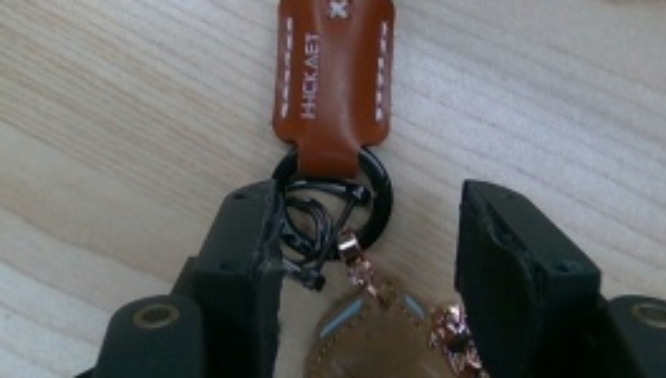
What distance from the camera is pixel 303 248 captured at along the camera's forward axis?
125 mm

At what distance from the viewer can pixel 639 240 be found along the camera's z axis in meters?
0.126

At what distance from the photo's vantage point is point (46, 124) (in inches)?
5.09

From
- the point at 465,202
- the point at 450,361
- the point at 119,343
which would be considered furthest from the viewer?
the point at 450,361

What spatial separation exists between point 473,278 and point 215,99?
0.072 m

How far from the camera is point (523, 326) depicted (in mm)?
75

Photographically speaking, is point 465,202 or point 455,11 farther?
point 455,11

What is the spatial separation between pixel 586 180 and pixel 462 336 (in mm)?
46

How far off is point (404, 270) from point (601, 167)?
51mm

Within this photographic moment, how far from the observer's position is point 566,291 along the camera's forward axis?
0.231 feet

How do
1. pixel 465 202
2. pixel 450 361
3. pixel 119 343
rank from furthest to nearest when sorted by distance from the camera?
pixel 450 361, pixel 465 202, pixel 119 343

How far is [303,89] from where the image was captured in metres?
0.116

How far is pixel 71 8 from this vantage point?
0.420 feet

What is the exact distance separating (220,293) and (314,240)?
0.055 metres

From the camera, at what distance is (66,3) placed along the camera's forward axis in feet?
0.420

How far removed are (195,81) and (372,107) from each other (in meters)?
0.042

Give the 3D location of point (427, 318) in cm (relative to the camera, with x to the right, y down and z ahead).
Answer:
(2.1, 2.9, 12.4)

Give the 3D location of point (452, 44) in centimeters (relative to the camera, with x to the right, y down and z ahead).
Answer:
(2.7, -3.3, 12.6)

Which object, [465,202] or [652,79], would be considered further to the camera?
[652,79]

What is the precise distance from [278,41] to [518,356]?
0.262ft

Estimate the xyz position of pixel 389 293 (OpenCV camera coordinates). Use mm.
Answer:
(13, 24, 123)

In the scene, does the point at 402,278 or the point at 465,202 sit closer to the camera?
the point at 465,202

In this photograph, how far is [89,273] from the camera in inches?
5.13
